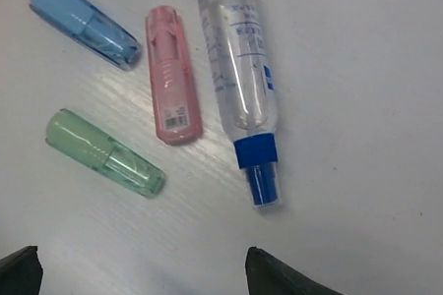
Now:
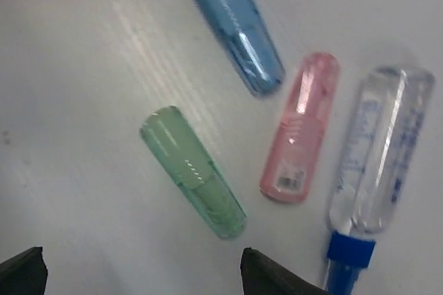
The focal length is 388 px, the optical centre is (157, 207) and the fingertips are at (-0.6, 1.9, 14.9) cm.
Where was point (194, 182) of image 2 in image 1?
[101, 159]
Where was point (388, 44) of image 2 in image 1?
out of view
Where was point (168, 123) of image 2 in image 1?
[62, 122]
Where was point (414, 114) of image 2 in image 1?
[239, 9]
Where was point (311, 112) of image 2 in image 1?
[168, 56]
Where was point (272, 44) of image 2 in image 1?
[115, 23]
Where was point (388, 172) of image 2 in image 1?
[246, 66]
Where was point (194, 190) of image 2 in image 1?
[106, 166]
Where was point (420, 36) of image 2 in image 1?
out of view
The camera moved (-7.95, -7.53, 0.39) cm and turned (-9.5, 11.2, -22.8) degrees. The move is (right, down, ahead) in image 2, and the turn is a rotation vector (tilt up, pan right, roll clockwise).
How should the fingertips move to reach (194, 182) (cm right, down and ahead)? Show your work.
Same point in image 1: (101, 159)
Lens distortion: small
Corrected for the turn = (101, 159) rotated by (9.5, -11.2, 22.8) degrees = (57, 54)
Shift in x = 57 − 194 = -137 px
Pixels from centre = 57 − 157 = -100 px
Depth = (focal length × move right − pixels from centre × move ahead) ÷ shift = (388 × (-7.95) − (-100) × 0.39) ÷ (-137) = (-3084.6 − (-39)) ÷ (-137) = -3045.6 ÷ (-137) = 22.2 cm
Right of the camera = (x − centre x) × depth ÷ focal length = (194 − 157) × 22.2 ÷ 388 = 2.1 cm
Down from the camera = (y − centre y) × depth ÷ focal length = (182 − 207) × 22.2 ÷ 388 = -1.4 cm
Offset = (right, down, depth) − fingertips = (2.1, -1.4, 22.2) − (-0.6, 1.9, 14.9) = (2.7, -3.3, 7.3) cm
Between the fingers? no
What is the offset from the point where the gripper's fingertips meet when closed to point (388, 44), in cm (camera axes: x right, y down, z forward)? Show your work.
Same point in image 1: out of view, so can't triangulate
Depth by eye ≈ 21.7 cm
Right of the camera ≈ 13.1 cm
Down from the camera ≈ -9.3 cm
Offset = (right, down, depth) − fingertips = (13.1, -9.3, 21.7) − (-0.6, 1.9, 14.9) = (13.7, -11.2, 6.8) cm
Between the fingers? no
